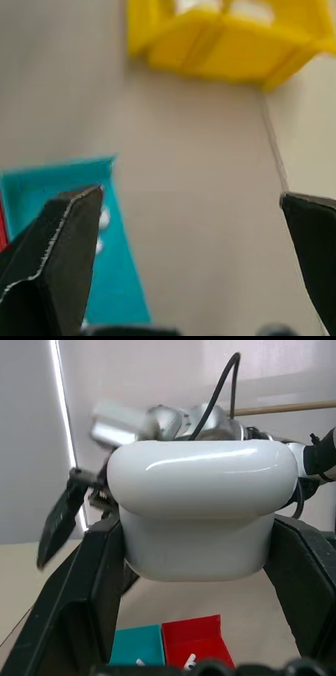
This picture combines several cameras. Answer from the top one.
**Question:** What's the camera's distance to the bin at (232, 42) in cm? Reply in plain English.
**Answer:** Around 25.0 centimetres.

**Question:** What's the camera's distance to the surface at (146, 70) in cm? Reply in plain English.
**Answer:** Around 28.0 centimetres.

**Question:** What's the camera's distance to the surface at (95, 188) in cm? Reply in plain English.
**Answer:** Around 9.6 centimetres.

